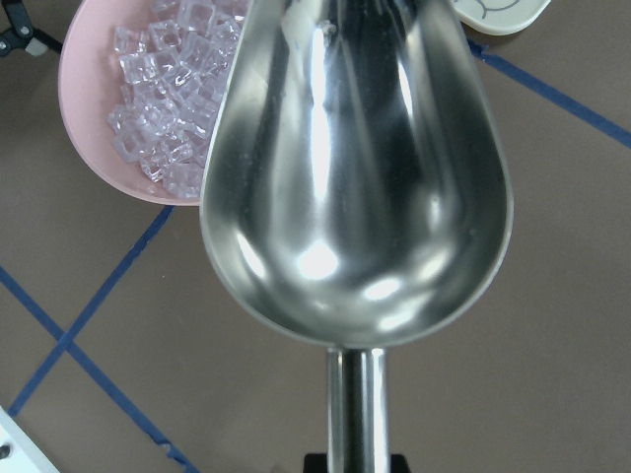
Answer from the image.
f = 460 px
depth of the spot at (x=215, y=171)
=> Maybe 12.4 centimeters.
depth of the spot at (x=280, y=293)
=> Maybe 11.8 centimeters.
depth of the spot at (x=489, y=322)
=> Maybe 32.9 centimeters.
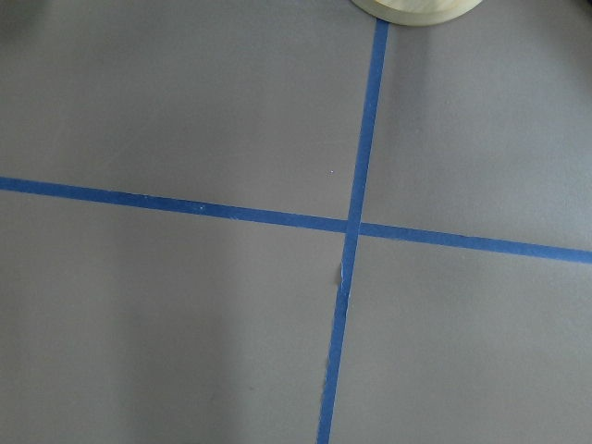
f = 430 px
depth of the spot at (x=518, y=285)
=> Maybe 34.2 centimeters.
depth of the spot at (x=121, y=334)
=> Maybe 33.6 centimeters.
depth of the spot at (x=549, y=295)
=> Maybe 34.4 centimeters.
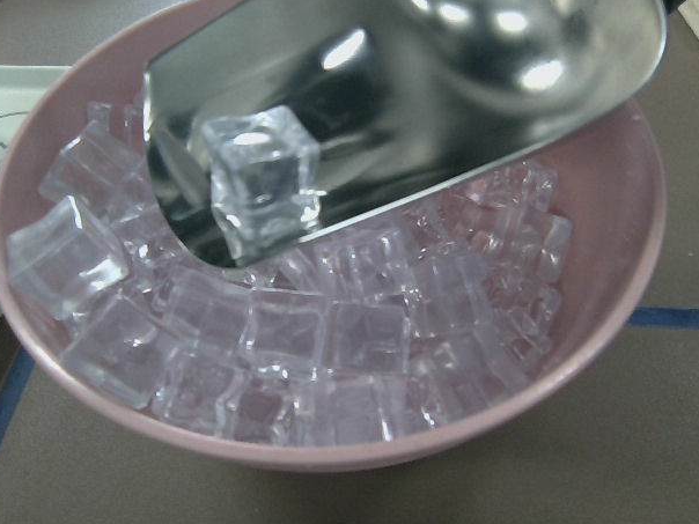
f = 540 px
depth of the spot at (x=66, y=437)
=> Maybe 21.4 centimeters.
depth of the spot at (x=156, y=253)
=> Maybe 17.2 centimeters.
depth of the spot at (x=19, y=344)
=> Maybe 24.0 centimeters.
